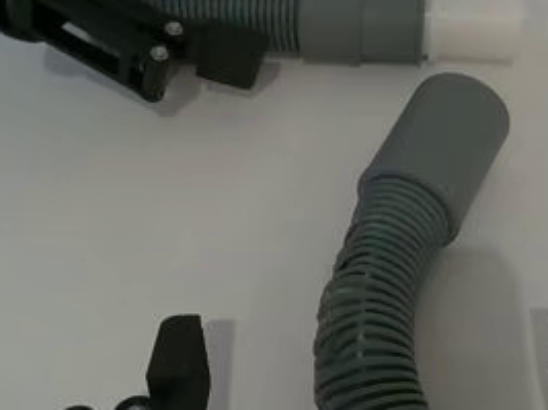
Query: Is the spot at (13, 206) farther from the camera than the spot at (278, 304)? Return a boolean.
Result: true
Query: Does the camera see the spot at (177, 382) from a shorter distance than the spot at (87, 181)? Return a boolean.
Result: true
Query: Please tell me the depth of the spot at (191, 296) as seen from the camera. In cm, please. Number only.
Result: 23.4
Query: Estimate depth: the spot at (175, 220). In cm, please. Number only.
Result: 25.1
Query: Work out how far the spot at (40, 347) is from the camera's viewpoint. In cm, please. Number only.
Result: 23.4
